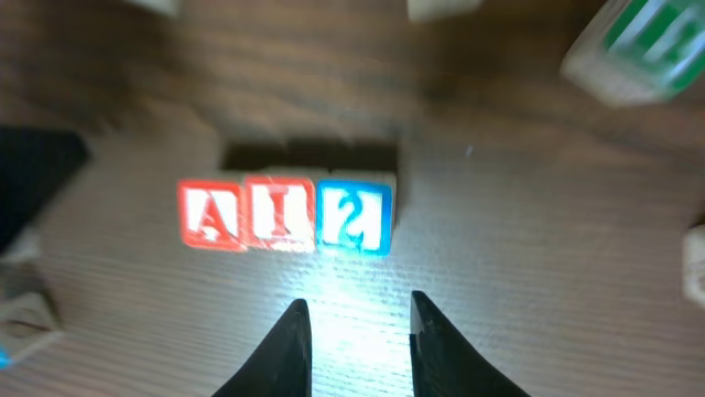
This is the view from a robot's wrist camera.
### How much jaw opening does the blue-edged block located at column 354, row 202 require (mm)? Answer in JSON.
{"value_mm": 30}

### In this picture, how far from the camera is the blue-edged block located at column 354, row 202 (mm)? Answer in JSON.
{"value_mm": 138}

